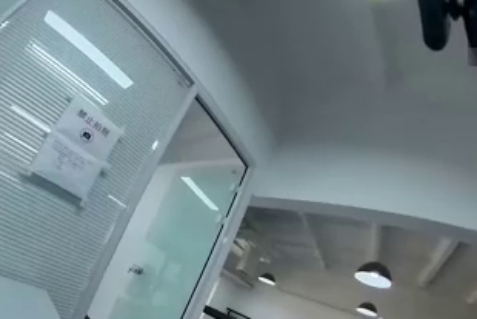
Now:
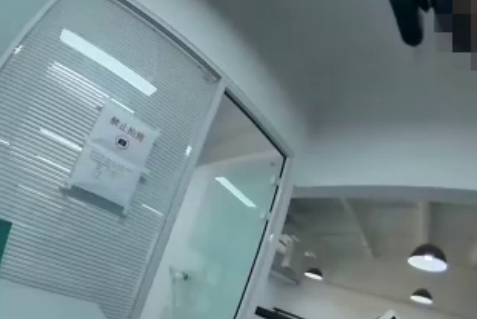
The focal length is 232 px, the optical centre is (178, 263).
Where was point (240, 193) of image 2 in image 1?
[203, 194]
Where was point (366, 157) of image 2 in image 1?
[323, 176]
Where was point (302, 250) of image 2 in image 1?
[257, 255]
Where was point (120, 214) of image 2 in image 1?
[77, 206]
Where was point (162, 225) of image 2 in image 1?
[118, 219]
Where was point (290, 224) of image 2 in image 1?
[247, 230]
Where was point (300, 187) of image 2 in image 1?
[258, 196]
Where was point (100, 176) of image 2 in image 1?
[62, 166]
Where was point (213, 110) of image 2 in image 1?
[182, 113]
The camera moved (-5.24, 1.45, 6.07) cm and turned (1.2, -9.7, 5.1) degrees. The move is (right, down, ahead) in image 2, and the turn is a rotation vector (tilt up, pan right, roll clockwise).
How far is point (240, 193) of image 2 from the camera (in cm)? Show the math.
In image 1: (203, 194)
Lens distortion: small
Corrected for the turn = (203, 194) rotated by (-1.2, 9.7, -5.1) degrees = (237, 193)
Disparity in x = 237 - 240 = -3 px, too small to triangulate
Estimated depth ~ 206.5 cm
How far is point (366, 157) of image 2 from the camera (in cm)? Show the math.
In image 1: (323, 176)
Lens distortion: too large to triangulate
Estimated depth ~ 144.6 cm
